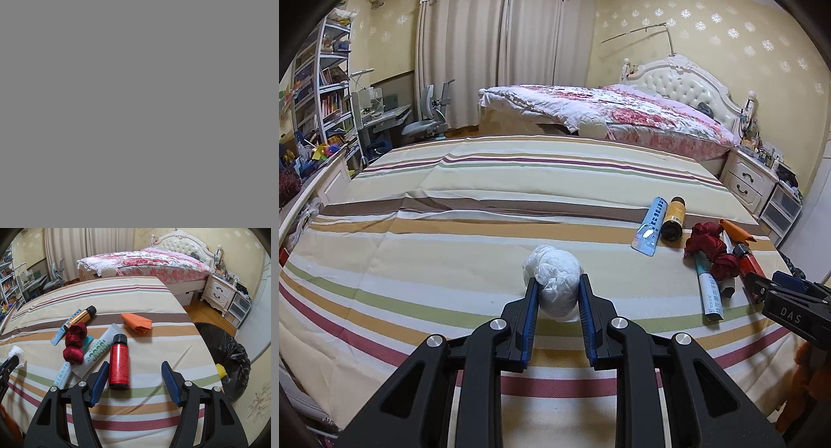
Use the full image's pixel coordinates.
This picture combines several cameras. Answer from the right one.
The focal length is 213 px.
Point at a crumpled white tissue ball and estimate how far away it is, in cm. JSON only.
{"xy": [555, 266], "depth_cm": 11.3}
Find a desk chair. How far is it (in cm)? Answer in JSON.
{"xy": [427, 116], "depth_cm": 159.0}
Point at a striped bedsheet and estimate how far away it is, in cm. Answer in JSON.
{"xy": [450, 241], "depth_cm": 17.8}
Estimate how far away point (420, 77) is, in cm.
159.6
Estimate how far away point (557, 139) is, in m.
0.398
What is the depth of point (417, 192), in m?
0.232
